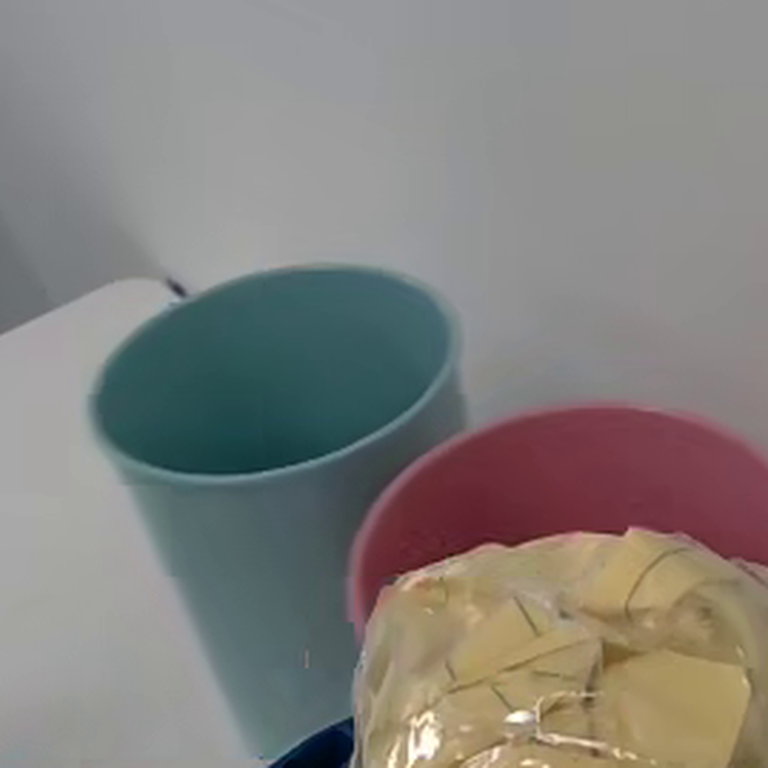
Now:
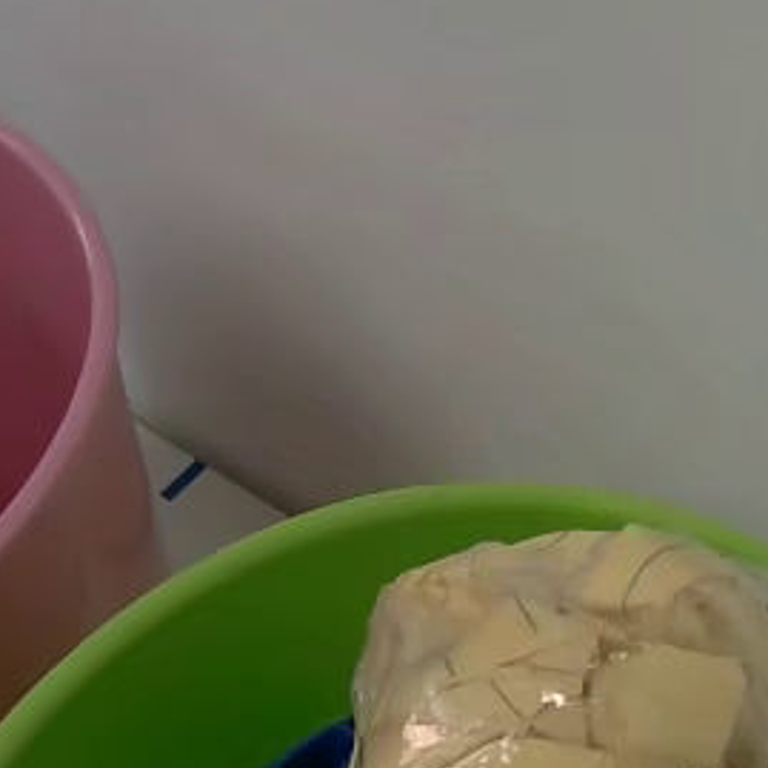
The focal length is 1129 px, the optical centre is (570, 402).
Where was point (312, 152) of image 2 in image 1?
out of view
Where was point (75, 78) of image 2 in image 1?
[697, 398]
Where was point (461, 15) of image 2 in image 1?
out of view
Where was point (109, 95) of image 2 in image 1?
[720, 408]
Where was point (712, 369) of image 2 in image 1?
out of view
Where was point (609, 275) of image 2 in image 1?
out of view
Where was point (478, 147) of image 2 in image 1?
out of view
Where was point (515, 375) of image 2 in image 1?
out of view
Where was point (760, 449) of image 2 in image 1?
out of view
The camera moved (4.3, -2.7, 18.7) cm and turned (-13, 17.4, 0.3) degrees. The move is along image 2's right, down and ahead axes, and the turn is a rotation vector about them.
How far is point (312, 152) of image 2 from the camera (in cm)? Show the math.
Same point in image 1: out of view, so can't triangulate
Depth ≈ 28.9 cm
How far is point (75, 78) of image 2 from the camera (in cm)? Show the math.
Same point in image 1: (697, 398)
Lens distortion: small
With the camera's turn undone = (697, 398) rotated by (13, -17.4, -0.3) degrees = (347, 134)
Disparity in x = 347 − 75 = 272 px
Pixels from centre = 347 − 570 = -223 px
Depth = (focal length × move right − pixels from centre × move ahead) ÷ disparity = (1129 × 4.3 − (-223) × 18.7) ÷ 272 = (4854.7 − (-4170.1)) ÷ 272 = 9024.8 ÷ 272 = 33.2 cm
